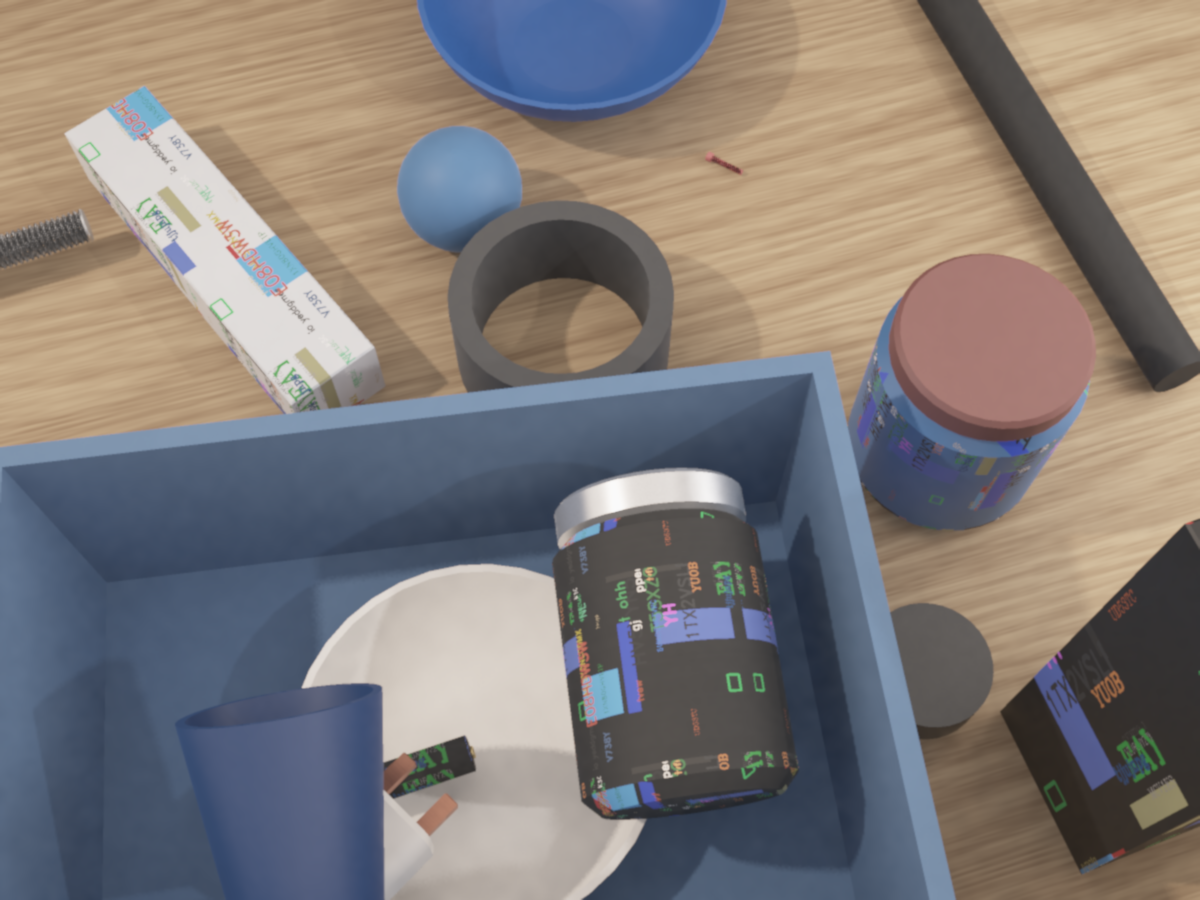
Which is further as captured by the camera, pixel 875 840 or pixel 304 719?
pixel 875 840

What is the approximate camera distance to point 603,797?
1.568ft

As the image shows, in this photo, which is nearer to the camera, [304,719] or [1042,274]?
[304,719]

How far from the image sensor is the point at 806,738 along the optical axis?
573 mm

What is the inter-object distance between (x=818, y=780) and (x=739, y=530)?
12.6 cm

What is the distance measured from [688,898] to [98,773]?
0.768 feet

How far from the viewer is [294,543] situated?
1.933 ft

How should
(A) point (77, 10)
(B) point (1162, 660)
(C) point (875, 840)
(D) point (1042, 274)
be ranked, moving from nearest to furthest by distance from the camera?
1. (B) point (1162, 660)
2. (C) point (875, 840)
3. (D) point (1042, 274)
4. (A) point (77, 10)

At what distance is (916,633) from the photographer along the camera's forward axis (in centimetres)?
57.4

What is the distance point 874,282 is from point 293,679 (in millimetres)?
316

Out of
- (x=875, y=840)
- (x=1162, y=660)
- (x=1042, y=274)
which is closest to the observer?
(x=1162, y=660)

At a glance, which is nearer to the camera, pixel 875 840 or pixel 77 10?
pixel 875 840

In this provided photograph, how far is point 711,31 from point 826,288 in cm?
13.2

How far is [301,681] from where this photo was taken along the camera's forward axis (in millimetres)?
583

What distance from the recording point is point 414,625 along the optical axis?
57.6 cm

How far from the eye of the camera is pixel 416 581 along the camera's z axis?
0.568 m

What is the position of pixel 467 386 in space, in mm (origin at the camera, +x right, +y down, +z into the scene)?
(-58, -28, 634)

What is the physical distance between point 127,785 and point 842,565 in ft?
0.961

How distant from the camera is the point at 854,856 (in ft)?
1.768

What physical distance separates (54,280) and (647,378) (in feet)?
1.039

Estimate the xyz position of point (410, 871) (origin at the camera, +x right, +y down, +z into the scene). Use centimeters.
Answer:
(-6.7, 14.9, 50.7)

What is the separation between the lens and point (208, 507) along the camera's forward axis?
54.6 centimetres

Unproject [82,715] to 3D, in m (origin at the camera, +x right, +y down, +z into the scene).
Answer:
(-0.198, 0.102, 0.549)
